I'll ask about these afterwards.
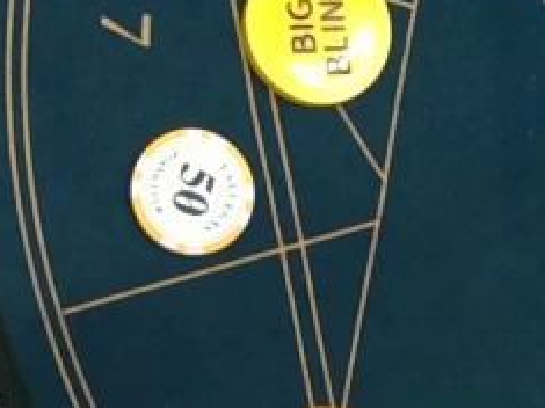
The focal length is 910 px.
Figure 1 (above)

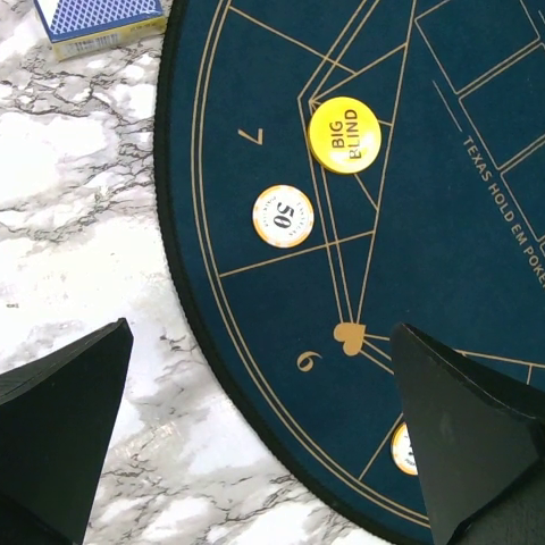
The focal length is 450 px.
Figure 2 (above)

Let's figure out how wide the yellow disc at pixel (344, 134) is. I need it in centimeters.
5.0 centimetres wide.
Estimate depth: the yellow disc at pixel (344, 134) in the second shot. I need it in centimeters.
About 29.3 centimetres.
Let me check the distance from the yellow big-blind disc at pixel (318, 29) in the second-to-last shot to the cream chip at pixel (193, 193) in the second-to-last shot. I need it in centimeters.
Looks like 6.9 centimetres.
